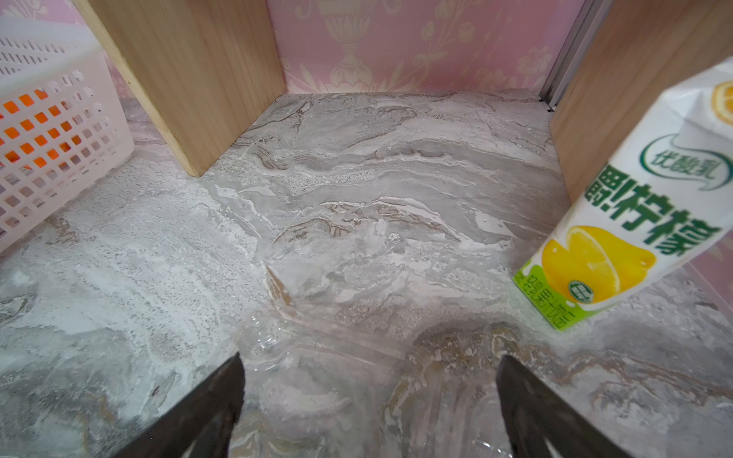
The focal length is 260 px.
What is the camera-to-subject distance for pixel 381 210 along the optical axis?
244 millimetres

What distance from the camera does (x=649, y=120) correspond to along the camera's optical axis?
10.3 cm

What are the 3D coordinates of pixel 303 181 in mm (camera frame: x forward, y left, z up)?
(270, 66, 42)

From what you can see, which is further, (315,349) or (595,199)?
(315,349)

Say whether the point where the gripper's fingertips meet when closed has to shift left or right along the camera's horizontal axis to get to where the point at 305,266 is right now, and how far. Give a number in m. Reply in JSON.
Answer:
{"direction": "left", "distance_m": 0.050}

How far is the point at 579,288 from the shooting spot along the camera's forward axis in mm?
149

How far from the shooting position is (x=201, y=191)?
0.263m

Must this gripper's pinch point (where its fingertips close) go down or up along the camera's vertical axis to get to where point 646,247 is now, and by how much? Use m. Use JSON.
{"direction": "up", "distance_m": 0.041}

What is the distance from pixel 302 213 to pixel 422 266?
0.389 feet

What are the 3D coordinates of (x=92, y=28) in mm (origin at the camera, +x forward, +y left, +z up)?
(177, 189, 126)

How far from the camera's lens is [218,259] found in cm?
21.4

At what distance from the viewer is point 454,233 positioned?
0.228 m

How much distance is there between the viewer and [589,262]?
0.455ft

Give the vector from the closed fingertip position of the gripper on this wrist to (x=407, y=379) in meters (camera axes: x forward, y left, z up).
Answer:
(0.064, -0.025, -0.039)

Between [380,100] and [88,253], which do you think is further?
[380,100]

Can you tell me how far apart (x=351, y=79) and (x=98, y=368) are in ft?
1.330

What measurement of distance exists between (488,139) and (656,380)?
0.244m

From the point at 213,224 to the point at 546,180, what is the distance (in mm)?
333

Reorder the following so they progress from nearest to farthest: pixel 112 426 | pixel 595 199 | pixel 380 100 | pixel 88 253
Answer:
pixel 595 199 < pixel 112 426 < pixel 88 253 < pixel 380 100

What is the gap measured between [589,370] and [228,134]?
1.255 ft

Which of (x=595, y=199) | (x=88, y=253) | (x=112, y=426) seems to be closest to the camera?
(x=595, y=199)

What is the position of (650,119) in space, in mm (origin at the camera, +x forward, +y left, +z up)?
(103, -114, 39)

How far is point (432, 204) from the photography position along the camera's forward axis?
24.8 cm

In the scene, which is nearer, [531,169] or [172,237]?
[172,237]

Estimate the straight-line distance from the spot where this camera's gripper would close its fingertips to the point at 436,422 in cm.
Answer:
8.5

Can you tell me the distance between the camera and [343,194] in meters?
0.258

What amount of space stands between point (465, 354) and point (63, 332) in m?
0.277
